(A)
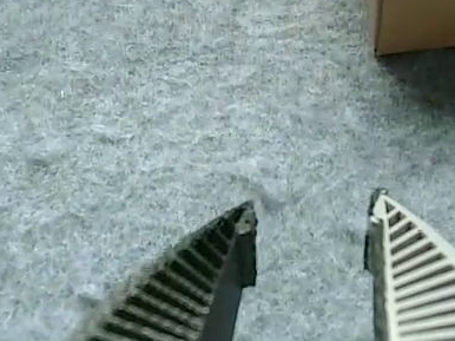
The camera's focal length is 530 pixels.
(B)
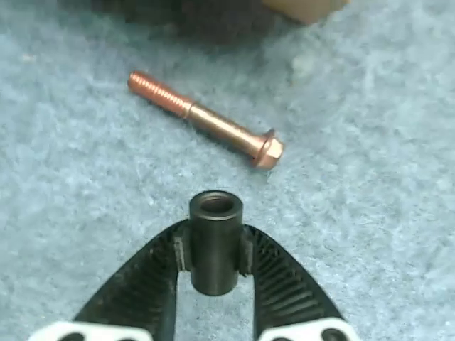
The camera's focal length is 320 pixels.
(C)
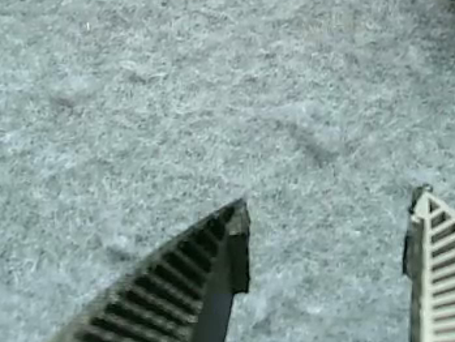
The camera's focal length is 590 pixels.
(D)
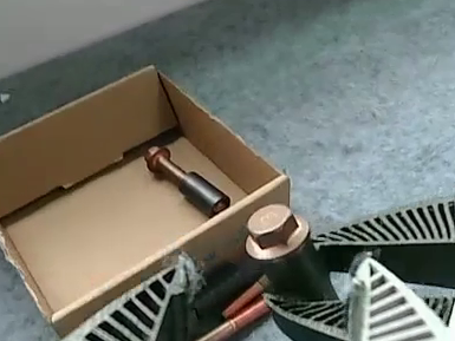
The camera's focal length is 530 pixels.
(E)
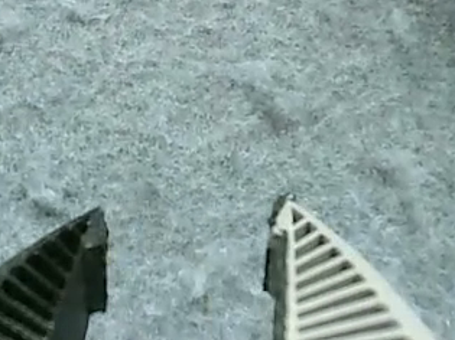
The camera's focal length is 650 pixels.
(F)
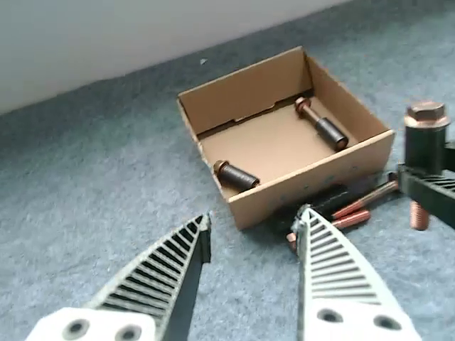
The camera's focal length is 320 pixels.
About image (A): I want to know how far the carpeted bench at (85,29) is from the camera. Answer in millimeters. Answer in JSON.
{"result_mm": 218}
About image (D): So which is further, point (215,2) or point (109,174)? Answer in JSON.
{"result": "point (215,2)"}
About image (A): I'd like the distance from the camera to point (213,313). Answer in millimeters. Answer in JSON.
{"result_mm": 101}
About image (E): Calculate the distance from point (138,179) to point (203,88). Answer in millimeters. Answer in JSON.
{"result_mm": 30}
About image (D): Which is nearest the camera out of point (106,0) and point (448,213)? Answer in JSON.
{"result": "point (448,213)"}
